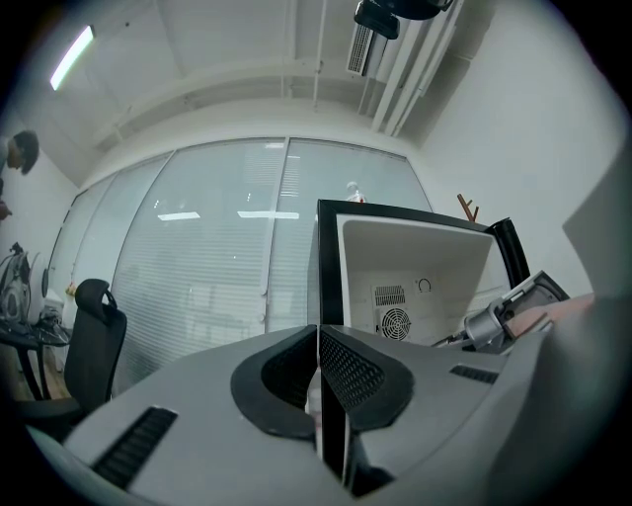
1. Please tell me the depth of the fridge at 416,266 as seen from the camera. In inches, please. No need to be exact. Answer in a sentence.
I'd estimate 14 inches.
2. So how far away from us is pixel 272,211 in this picture? In inches, please. No need to be exact. Tell me briefly.
About 29 inches.
